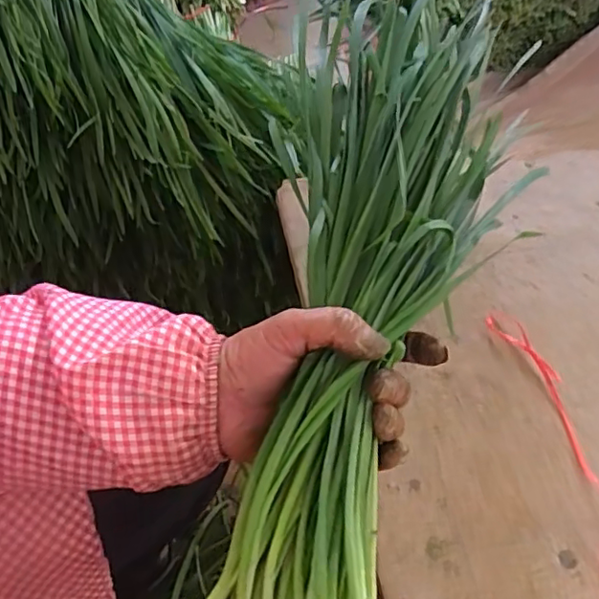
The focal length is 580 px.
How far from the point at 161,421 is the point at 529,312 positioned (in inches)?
12.43

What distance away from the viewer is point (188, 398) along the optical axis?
0.294 meters

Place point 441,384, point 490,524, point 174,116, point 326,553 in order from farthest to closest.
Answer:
point 174,116, point 441,384, point 490,524, point 326,553

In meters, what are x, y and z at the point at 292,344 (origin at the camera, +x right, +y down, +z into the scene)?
(-0.006, 0.023, 0.298)

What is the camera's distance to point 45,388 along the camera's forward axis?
0.284 m

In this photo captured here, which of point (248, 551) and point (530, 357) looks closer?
point (248, 551)

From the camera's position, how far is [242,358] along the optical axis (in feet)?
0.992

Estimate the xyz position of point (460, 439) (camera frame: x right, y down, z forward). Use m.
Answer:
(0.107, 0.096, 0.423)

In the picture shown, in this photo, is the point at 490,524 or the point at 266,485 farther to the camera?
the point at 490,524

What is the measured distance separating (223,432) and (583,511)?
0.252 m

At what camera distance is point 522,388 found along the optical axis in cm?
44.7

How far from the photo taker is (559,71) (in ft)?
3.643

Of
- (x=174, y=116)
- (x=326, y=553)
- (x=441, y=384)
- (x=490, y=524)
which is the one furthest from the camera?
(x=174, y=116)

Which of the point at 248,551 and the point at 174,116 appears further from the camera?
the point at 174,116

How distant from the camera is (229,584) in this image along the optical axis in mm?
266

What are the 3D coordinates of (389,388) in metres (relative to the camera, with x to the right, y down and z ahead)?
(0.042, 0.044, 0.296)

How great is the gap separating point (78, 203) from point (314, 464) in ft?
1.360

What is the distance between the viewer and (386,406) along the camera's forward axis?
29.4cm

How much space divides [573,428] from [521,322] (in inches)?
3.21

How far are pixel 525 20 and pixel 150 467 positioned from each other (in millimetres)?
1083

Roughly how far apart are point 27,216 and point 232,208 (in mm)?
236

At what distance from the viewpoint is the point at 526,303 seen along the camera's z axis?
0.485 metres

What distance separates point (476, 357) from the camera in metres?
0.456
